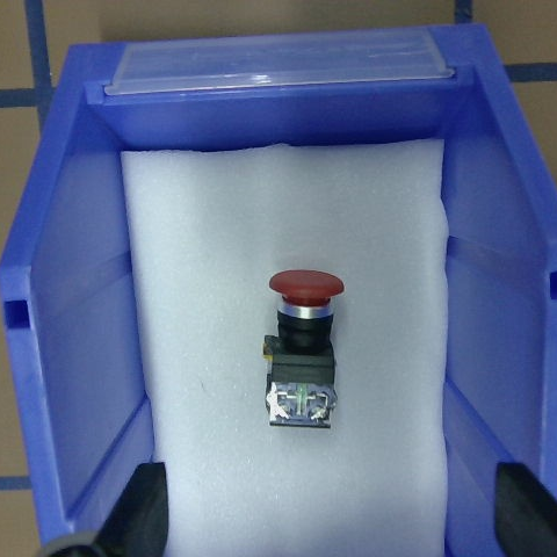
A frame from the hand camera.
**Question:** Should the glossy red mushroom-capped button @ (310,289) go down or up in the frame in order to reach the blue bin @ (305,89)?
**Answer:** up

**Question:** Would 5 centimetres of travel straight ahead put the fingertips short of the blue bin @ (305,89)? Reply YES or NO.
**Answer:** YES

